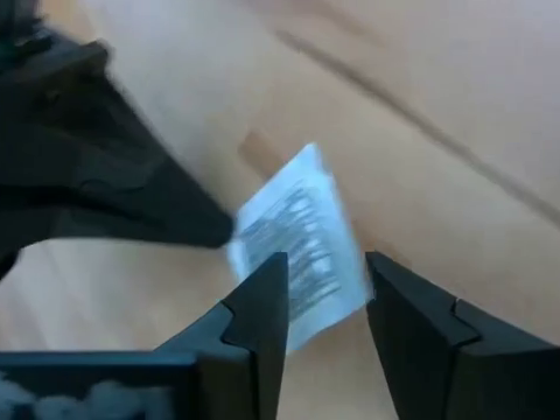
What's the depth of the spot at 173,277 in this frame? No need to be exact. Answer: 7 inches
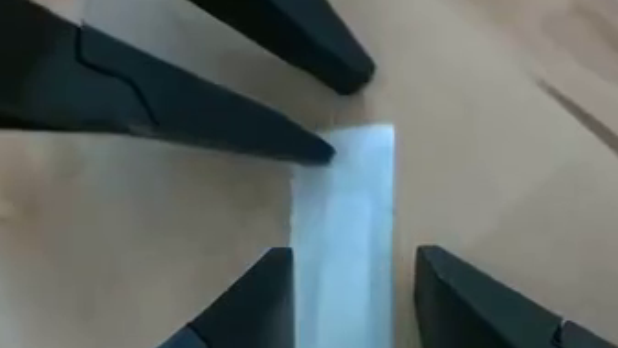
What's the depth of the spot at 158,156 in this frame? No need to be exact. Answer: 6 inches
